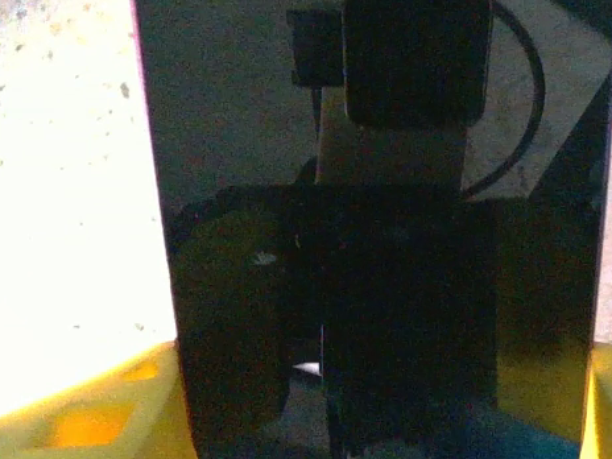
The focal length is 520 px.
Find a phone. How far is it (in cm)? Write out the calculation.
Pixel: (379, 50)
Endpoints: (157, 182), (606, 182)
Span in the image = 606 − 157 = 449 px
Physical span ≈ 7.0 cm
Depth = focal length × physical span ÷ span in the image = 520 × 7.0 ÷ 449 = 8.1 cm
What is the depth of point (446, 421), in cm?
9.1
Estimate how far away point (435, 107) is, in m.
0.078
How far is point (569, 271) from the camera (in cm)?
8.3
